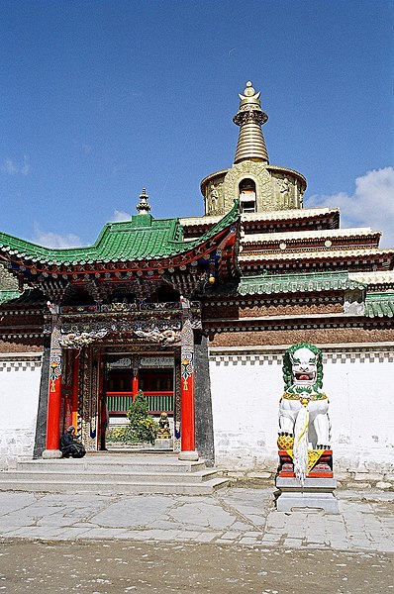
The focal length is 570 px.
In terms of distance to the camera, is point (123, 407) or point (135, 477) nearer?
point (135, 477)

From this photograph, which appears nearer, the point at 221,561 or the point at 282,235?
the point at 221,561

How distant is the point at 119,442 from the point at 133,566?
1181cm

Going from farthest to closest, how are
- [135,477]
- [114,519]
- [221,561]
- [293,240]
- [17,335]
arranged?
[293,240] → [17,335] → [135,477] → [114,519] → [221,561]

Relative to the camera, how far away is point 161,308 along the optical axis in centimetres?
1603

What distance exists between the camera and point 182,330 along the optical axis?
1584cm

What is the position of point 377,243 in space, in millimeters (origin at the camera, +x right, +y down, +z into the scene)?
(6761, -2019, 21266)

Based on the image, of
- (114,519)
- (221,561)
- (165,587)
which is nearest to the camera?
(165,587)

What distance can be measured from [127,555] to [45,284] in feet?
33.4

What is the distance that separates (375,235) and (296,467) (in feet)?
41.3

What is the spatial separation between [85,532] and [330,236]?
50.4 ft

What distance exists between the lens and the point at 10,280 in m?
56.4

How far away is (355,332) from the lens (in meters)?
15.3

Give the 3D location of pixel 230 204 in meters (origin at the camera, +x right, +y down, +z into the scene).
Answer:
(1.52, -4.25, 26.09)

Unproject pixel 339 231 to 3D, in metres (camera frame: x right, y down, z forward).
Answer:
(5.38, -2.49, 21.52)

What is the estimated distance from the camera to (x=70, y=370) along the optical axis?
17.4 m

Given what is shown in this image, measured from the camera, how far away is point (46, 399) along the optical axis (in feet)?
53.4

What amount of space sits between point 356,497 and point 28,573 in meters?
8.34

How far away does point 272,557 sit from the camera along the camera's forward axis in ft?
23.7

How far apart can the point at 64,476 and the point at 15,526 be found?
498 centimetres

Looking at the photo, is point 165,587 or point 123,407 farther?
point 123,407

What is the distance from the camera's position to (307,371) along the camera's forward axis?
11164mm

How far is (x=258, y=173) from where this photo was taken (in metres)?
26.6
